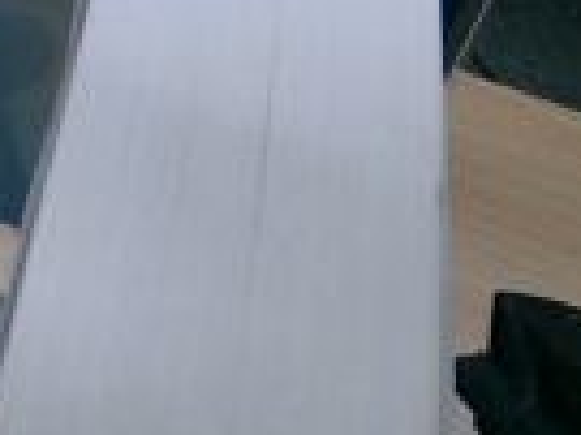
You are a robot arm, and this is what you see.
what depth is pixel x=2, y=264 at
~33.8 cm.
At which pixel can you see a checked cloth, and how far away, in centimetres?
This image doesn't seem to have a checked cloth in it.
Point to the page block, then give the depth in centimetres.
x=238, y=213, 8.1 cm
